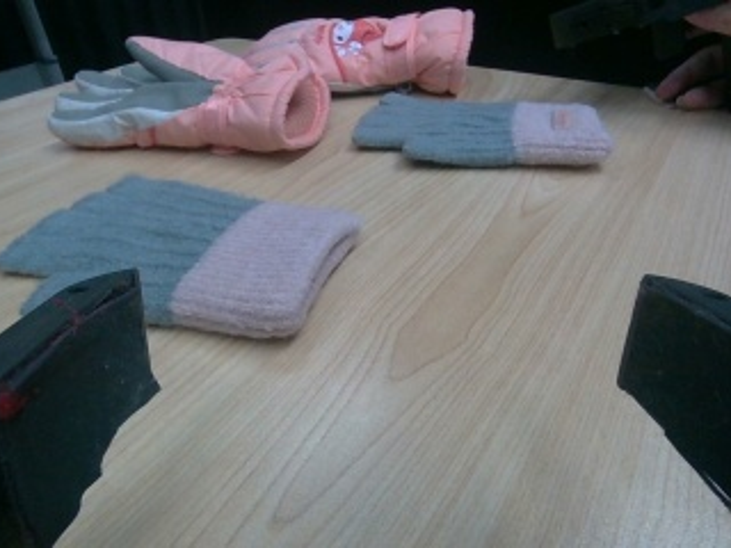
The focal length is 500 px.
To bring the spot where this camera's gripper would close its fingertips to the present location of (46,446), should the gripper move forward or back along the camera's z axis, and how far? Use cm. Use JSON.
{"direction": "back", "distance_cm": 5.1}

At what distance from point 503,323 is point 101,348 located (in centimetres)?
14.8

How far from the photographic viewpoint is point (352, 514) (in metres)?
0.132

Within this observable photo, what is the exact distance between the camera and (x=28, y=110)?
41.7cm

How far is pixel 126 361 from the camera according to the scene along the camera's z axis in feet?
0.273

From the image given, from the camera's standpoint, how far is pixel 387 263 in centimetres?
22.3

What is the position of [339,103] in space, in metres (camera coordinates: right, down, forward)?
(-0.022, -0.137, 0.399)

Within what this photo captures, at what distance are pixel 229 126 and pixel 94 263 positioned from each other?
0.126 m

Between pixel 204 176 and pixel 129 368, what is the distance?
0.234 meters

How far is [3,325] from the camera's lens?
0.193m

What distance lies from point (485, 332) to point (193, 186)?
0.174 metres

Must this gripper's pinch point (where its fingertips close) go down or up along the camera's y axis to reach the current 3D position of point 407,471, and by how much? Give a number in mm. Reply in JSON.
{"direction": "down", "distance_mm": 49}

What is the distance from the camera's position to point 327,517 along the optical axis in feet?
0.430

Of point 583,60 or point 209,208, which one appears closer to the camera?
point 209,208

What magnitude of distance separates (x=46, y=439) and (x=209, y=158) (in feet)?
0.919

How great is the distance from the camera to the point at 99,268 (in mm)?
213

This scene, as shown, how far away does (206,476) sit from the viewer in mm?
140

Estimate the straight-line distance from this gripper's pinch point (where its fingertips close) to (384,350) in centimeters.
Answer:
6.9

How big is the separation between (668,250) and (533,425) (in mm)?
125

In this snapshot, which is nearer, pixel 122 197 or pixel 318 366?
pixel 318 366

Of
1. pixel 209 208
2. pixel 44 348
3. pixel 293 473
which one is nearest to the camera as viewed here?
pixel 44 348

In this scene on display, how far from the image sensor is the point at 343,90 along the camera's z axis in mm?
399

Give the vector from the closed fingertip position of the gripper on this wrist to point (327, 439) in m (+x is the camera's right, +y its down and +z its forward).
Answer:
(-0.015, 0.043, 0.036)

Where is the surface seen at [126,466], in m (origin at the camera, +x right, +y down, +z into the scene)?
(-0.071, 0.057, 0.143)

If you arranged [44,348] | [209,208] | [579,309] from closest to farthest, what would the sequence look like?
1. [44,348]
2. [579,309]
3. [209,208]

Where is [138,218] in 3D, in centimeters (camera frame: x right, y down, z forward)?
(-11.2, -2.8, 23.8)
